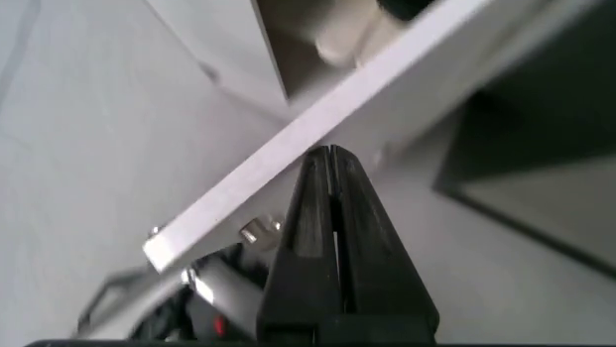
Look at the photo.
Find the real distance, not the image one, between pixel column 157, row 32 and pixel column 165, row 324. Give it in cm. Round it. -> They're about 83 centimeters apart.
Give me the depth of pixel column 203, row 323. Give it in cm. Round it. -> Approximately 70 centimeters.
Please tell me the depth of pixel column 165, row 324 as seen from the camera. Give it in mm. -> 705 millimeters from the camera.
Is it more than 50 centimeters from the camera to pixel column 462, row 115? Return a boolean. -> true
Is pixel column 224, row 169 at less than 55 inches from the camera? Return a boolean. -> true
